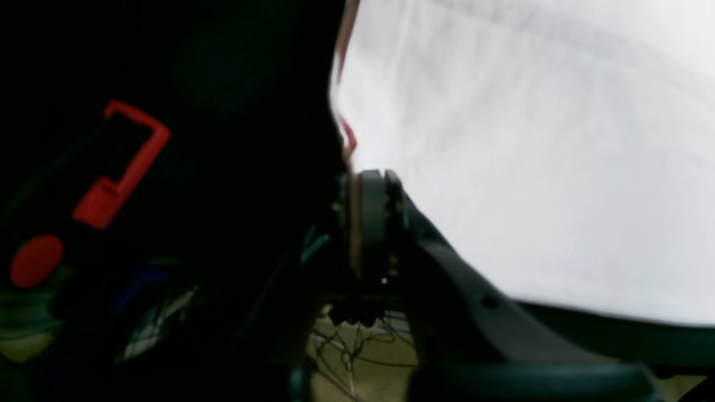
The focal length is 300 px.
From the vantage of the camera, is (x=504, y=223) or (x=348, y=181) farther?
(x=504, y=223)

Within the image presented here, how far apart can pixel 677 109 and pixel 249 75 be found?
275 mm

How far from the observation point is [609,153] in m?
0.20

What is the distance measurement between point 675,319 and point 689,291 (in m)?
0.02

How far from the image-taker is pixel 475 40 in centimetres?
17.6

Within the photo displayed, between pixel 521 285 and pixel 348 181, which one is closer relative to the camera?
pixel 348 181

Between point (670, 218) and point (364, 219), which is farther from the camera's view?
point (670, 218)

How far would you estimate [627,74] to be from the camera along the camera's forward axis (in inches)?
7.73

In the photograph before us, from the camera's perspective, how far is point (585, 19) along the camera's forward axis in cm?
19.0

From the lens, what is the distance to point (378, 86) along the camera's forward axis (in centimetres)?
16.5

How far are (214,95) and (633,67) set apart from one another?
0.852 ft

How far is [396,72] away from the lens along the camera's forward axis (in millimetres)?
168

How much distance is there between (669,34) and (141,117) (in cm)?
32.6

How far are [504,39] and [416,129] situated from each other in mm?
79

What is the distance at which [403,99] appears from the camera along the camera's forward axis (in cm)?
16.8

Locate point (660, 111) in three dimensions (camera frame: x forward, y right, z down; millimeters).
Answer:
(199, 199, -62)

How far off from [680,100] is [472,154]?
15.6cm

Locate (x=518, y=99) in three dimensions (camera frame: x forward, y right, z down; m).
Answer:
(0.185, 0.095, -0.064)

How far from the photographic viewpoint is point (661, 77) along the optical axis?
0.656 ft

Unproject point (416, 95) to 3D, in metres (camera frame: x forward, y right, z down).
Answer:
(0.171, 0.030, -0.061)

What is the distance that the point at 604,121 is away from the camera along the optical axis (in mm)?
196
